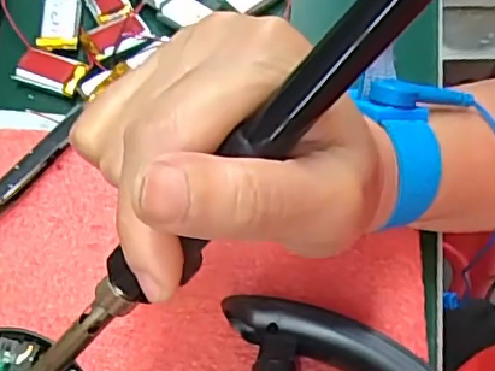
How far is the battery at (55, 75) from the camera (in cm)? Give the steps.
Edges: (18, 61), (79, 81)
Real size ≈ 3.0 cm
Apparent size = √((79 - 18)² + (81 - 61)²) = 64 px
Focal length ≈ 680 px
Depth = focal length · real size / apparent size = 680 · 3.0 / 64 = 31.9 cm
